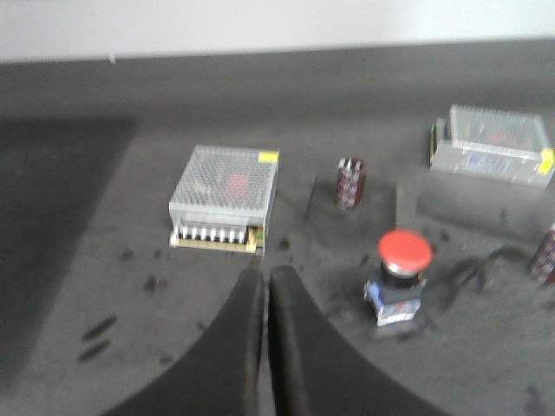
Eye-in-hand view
Operator: How far sideways must you move the gripper to be aligned with the red button near column 403, row 249? In metres, please. Number only. Positive means left.
Robot: -0.106
Operator: How far away along the pointing direction is the red button near column 403, row 249 from the gripper fingertips? In metres, please. Number only.
Robot: 0.184
